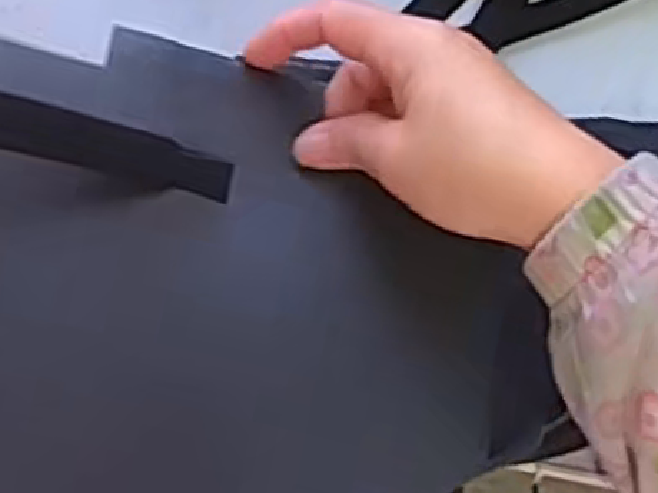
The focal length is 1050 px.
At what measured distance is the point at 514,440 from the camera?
1.523ft

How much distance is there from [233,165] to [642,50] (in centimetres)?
27.2

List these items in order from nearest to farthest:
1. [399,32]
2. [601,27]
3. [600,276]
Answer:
[600,276], [399,32], [601,27]

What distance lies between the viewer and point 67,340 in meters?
0.388

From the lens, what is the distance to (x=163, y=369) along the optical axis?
401 mm

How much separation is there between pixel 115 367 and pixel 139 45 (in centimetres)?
12.8

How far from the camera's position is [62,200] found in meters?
0.389

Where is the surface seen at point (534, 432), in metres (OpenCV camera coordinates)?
(0.089, 0.081, 0.468)

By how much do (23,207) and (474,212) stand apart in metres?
0.164

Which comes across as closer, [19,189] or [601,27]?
[19,189]

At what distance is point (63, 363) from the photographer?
38.6 centimetres

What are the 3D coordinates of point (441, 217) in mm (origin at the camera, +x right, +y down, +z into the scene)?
(40, -10, 383)

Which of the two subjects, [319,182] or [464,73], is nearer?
[464,73]

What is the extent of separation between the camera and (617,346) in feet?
1.115

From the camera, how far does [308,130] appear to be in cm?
42.2

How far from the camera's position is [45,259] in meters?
0.385

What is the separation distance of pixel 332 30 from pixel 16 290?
15.5 cm

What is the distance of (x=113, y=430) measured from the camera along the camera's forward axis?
1.285ft

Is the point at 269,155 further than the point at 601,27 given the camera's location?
No

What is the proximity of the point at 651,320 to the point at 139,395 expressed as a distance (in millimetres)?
185

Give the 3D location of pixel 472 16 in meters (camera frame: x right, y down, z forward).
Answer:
(0.076, -0.123, 0.571)

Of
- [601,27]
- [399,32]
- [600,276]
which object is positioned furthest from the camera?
[601,27]

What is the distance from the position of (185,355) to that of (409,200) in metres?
0.105
